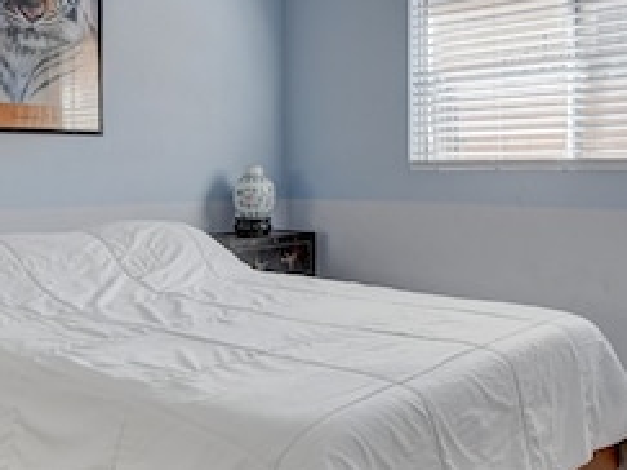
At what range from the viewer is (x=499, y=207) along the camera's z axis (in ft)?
11.2

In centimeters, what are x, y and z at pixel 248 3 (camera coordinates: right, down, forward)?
(-35, -125, 396)

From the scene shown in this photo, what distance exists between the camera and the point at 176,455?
4.61ft

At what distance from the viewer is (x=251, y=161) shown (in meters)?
4.04

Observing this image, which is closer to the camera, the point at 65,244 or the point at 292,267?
the point at 65,244

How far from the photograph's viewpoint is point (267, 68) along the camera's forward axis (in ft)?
13.4

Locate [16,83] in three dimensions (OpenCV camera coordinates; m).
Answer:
(-1.19, -0.61, 2.93)

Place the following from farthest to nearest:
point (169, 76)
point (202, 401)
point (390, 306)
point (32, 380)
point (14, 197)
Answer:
point (169, 76) > point (14, 197) > point (390, 306) > point (32, 380) > point (202, 401)

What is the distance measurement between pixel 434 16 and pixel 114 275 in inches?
78.0

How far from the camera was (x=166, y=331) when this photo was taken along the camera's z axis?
6.96 feet

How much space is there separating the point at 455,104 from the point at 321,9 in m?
0.99

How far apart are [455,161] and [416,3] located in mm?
807

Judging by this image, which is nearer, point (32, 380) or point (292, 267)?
point (32, 380)

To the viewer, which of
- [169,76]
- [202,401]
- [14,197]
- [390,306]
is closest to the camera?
[202,401]

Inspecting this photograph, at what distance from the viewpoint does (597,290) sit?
124 inches

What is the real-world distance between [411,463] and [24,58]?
2.29 m

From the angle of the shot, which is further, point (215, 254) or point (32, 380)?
point (215, 254)

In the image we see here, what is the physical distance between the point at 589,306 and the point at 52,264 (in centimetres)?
212

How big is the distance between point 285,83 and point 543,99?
151cm

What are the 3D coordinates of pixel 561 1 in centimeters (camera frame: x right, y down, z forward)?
(105, -100, 316)

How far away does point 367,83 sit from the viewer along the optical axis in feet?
12.6

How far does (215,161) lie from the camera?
383 cm

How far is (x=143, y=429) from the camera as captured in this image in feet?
4.86
